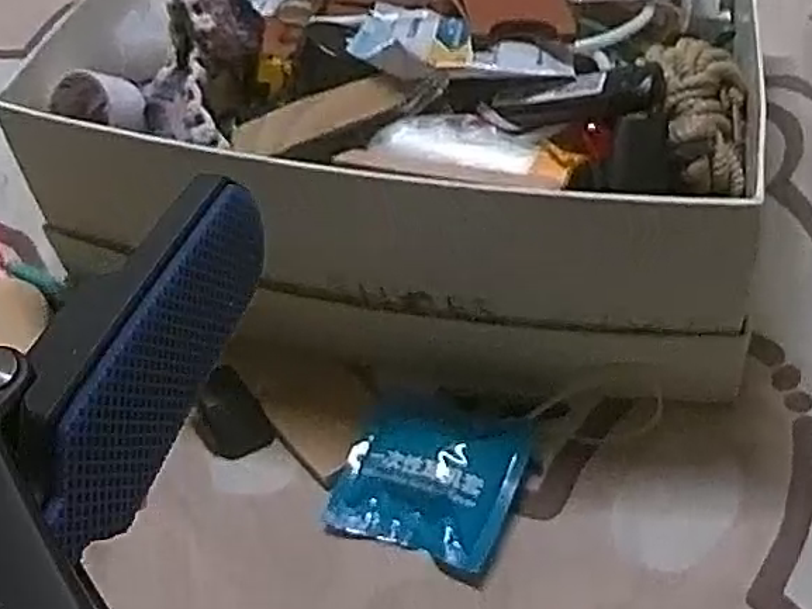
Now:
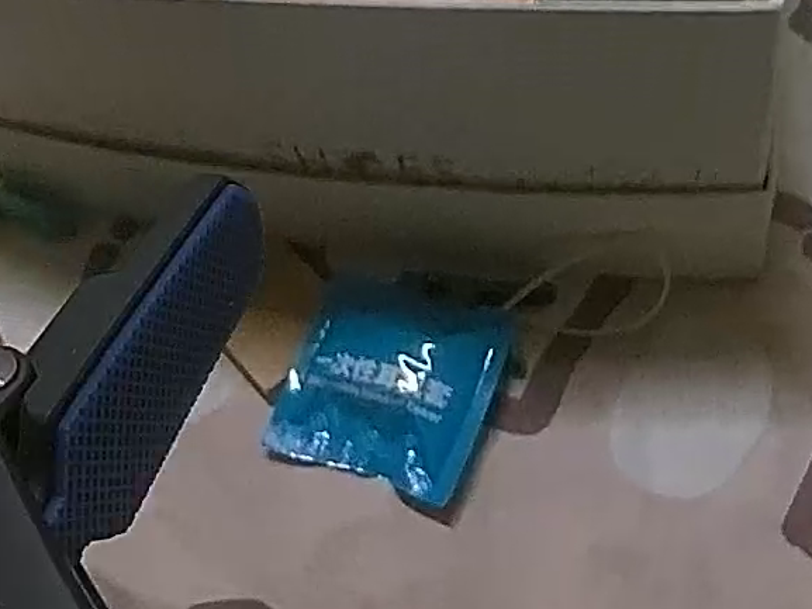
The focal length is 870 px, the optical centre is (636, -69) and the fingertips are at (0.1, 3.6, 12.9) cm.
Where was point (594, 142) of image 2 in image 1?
[608, 295]
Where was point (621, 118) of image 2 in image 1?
[631, 279]
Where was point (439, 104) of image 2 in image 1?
[485, 261]
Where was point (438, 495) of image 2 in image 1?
[471, 564]
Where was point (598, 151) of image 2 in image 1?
[611, 301]
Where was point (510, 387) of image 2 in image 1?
[530, 482]
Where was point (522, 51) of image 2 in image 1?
[553, 224]
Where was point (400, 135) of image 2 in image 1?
[448, 280]
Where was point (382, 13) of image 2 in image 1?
[438, 189]
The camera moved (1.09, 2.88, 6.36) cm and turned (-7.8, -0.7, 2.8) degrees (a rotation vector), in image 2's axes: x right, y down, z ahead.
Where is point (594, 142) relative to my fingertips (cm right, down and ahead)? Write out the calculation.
Same point in image 1: (608, 295)
Lens distortion: significant, but it mostly cancels in the depth
Without the rotation = (608, 295) rotated by (7.8, 0.7, -2.8) degrees = (634, 163)
Shift in x = 634 - 594 = 40 px
Pixels from centre = 634 - 636 = -2 px
Depth = (focal length × move right - pixels from centre × move ahead) / shift = (870 × 1.09 - (-2) × 6.36) / 40 = (948.3 - (-12.72)) / 40 = 961.02 / 40 = 24.0 cm
Right of the camera ≈ -1.2 cm
Down from the camera ≈ 6.0 cm
From the fingertips = (right, down, depth) - fingertips = (-1.2, 6.0, 24.0) - (0.1, 3.6, 12.9) = (-1.3, 2.4, 11.1) cm
Would closing now pinch that exact spot? no
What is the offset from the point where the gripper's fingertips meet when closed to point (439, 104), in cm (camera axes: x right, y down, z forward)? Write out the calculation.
Same point in image 1: (485, 261)
Lens distortion: significant, but it mostly cancels in the depth
Without the rotation = (485, 261) rotated by (7.8, 0.7, -2.8) degrees = (515, 137)
Shift in x = 515 - 439 = 76 px
Pixels from centre = 515 - 636 = -121 px
Depth = (focal length × move right - pixels from centre × move ahead) / shift = (870 × 1.09 - (-121) × 6.36) / 76 = (948.3 - (-769.56)) / 76 = 1717.86 / 76 = 22.6 cm
Right of the camera ≈ -5.3 cm
Down from the camera ≈ 4.7 cm
From the fingertips = (right, down, depth) - fingertips = (-5.3, 4.7, 22.6) - (0.1, 3.6, 12.9) = (-5.4, 1.1, 9.7) cm
Would closing now pinch that exact spot? no
